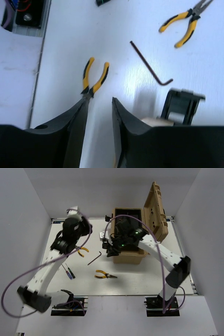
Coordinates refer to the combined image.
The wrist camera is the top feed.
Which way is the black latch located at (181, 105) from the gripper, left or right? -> Right
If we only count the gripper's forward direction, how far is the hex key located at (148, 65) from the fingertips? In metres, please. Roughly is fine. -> About 0.19 m
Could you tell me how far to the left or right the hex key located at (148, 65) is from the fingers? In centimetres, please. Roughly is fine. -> Right 11 cm
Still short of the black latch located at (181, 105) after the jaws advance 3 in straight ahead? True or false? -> False
